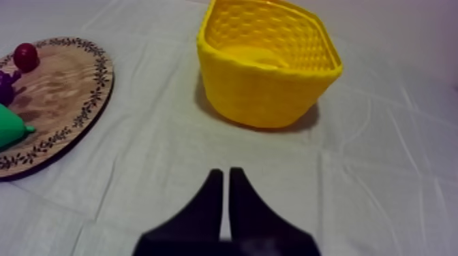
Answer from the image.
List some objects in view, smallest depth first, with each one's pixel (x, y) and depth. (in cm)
1. red toy cherry: [26, 58]; 32.7 cm
2. round wooden board: [71, 84]; 34.1 cm
3. yellow basket: [265, 63]; 44.9 cm

